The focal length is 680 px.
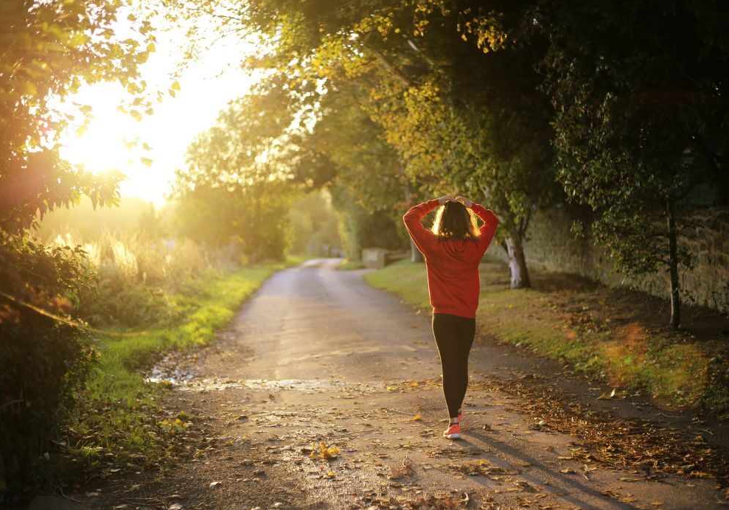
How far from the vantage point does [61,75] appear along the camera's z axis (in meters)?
5.47

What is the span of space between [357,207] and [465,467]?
41.7 m

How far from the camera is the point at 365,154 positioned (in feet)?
91.2

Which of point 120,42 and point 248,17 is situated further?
point 248,17

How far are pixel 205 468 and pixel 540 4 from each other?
9278 millimetres

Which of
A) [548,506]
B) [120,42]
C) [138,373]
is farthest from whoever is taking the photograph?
[138,373]

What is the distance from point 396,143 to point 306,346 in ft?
27.2

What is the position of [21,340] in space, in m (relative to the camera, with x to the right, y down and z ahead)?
(-2.45, 0.61, 4.89)

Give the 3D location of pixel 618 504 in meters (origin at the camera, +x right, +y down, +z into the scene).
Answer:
(1.79, 1.76, 4.81)

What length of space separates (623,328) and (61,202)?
9262mm

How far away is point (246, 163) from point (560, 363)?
3739cm

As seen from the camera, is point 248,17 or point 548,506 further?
point 248,17

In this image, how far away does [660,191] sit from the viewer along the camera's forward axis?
10.2 metres

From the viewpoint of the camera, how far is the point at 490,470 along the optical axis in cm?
558

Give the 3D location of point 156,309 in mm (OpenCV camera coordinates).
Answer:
(-4679, 1236, 15410)

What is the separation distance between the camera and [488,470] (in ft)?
18.3

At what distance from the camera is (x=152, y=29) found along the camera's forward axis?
6.03 meters

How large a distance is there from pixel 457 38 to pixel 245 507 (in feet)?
38.7

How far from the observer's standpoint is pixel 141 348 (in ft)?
38.1

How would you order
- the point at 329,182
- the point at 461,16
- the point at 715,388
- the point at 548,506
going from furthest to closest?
the point at 329,182 → the point at 461,16 → the point at 715,388 → the point at 548,506

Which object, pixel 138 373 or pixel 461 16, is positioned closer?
pixel 138 373

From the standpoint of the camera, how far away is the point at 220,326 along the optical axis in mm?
16539

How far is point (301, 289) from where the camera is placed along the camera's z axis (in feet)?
95.0
